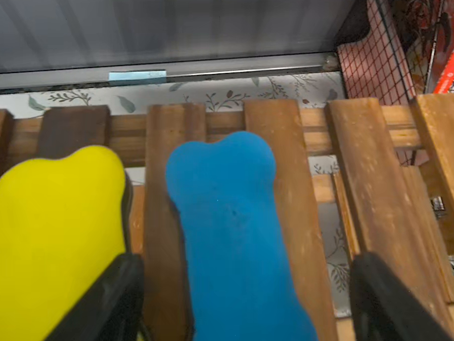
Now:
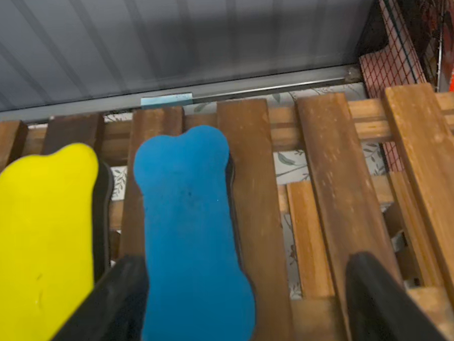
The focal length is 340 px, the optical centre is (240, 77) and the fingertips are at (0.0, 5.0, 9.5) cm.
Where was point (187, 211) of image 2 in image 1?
[233, 233]
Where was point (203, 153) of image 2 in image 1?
[246, 164]
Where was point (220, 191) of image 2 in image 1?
[269, 210]
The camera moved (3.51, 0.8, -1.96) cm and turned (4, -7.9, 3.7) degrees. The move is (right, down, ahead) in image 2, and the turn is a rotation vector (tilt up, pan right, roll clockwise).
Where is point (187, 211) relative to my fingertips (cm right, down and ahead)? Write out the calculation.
In image 1: (233, 233)
Lens distortion: small
With the camera's turn undone = (233, 233) rotated by (-4, 7.9, -3.7) degrees = (292, 263)
Disparity in x = 292 − 187 = 105 px
Pixels from centre = 292 − 240 = 52 px
Depth = (focal length × move right − pixels from centre × move ahead) / disparity = (340 × 3.51 − 52 × (-1.96)) / 105 = (1193.4 − (-101.92)) / 105 = 1295.32 / 105 = 12.3 cm
Right of the camera ≈ -1.9 cm
Down from the camera ≈ 4.5 cm
Offset = (right, down, depth) − fingertips = (-1.9, 4.5, 12.3) − (0.0, 5.0, 9.5) = (-1.9, -0.5, 2.8) cm
Between the fingers? no
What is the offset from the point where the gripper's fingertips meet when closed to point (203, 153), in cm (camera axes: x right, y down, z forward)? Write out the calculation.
In image 1: (246, 164)
Lens distortion: small
With the camera's turn undone = (246, 164) rotated by (-4, 7.9, -3.7) degrees = (301, 189)
Disparity in x = 301 − 203 = 98 px
Pixels from centre = 301 − 240 = 61 px
Depth = (focal length × move right − pixels from centre × move ahead) / disparity = (340 × 3.51 − 61 × (-1.96)) / 98 = (1193.4 − (-119.56)) / 98 = 1312.96 / 98 = 13.4 cm
Right of the camera ≈ -1.5 cm
Down from the camera ≈ 2.8 cm
Offset = (right, down, depth) − fingertips = (-1.5, 2.8, 13.4) − (0.0, 5.0, 9.5) = (-1.5, -2.2, 3.9) cm
Between the fingers? no
